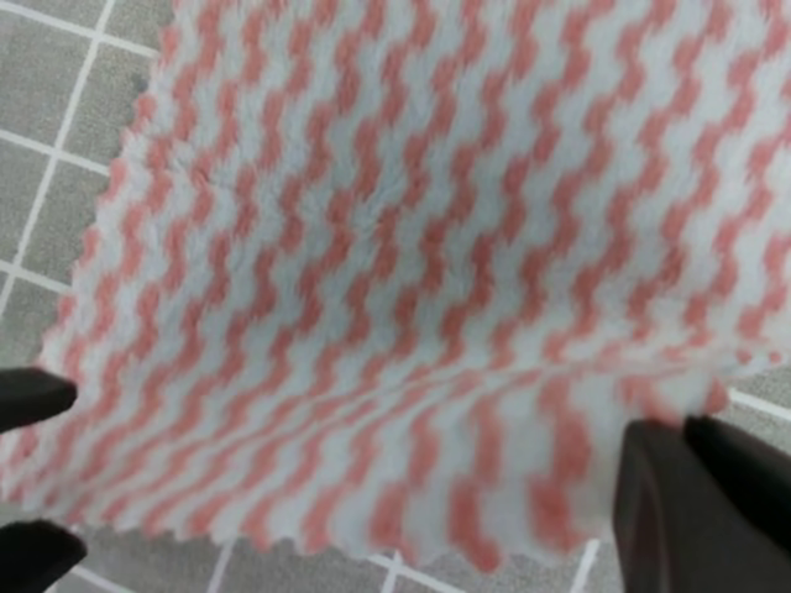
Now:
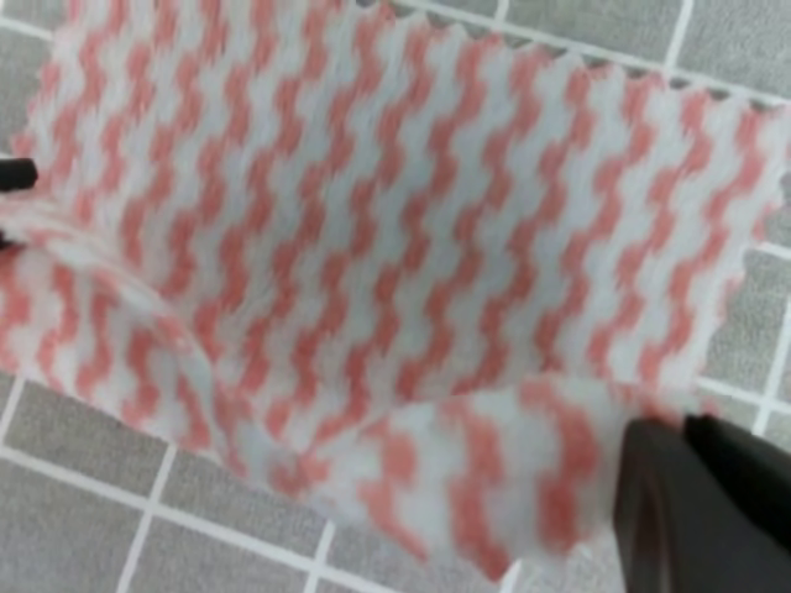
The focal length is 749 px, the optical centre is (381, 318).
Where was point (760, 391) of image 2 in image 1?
out of view
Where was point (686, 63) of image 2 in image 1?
out of view
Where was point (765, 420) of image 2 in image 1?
out of view
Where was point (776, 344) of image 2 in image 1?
out of view
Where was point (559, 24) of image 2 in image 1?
out of view
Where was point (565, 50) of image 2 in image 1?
out of view
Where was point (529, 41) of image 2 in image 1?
out of view
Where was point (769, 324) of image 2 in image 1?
out of view
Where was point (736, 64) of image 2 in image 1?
out of view
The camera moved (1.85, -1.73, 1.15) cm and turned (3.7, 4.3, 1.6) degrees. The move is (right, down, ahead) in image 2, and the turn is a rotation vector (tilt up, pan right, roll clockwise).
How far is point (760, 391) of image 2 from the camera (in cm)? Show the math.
In image 1: out of view, so can't triangulate
Depth by eye ≈ 20.0 cm
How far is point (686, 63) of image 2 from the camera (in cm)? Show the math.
In image 1: out of view, so can't triangulate
Depth by eye ≈ 20.4 cm
